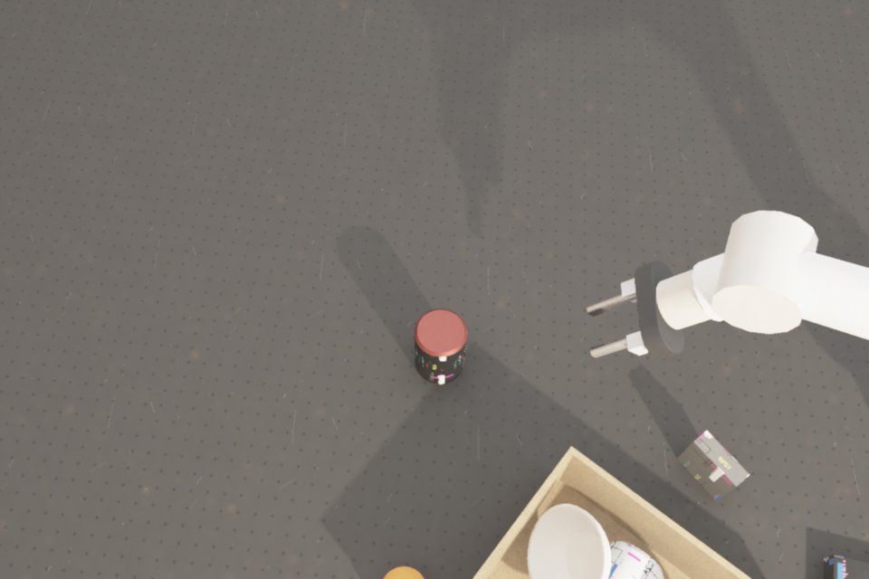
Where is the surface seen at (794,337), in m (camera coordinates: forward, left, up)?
(1.251, -0.555, -0.075)

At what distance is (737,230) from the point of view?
0.93 m

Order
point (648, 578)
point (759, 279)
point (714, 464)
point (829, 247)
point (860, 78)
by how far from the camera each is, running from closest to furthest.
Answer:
1. point (759, 279)
2. point (648, 578)
3. point (714, 464)
4. point (829, 247)
5. point (860, 78)

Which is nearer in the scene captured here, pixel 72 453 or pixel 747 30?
pixel 72 453

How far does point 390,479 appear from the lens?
113.8 centimetres

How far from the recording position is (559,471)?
1.02 meters

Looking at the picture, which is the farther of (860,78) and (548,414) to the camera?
(860,78)

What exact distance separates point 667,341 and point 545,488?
0.777 ft

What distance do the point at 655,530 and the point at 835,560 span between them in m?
0.25

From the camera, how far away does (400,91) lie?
4.842ft

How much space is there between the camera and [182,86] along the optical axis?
1475 millimetres

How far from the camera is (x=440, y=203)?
136.1 cm

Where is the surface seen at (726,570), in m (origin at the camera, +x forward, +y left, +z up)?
(0.976, -0.351, -0.338)

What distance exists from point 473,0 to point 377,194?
0.49 meters

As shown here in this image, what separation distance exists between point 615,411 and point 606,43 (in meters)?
0.73

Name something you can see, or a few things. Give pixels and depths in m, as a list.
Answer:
- can (440, 346): 1.116 m

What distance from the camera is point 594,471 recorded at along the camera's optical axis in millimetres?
1029

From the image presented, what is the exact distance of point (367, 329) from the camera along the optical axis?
4.095ft
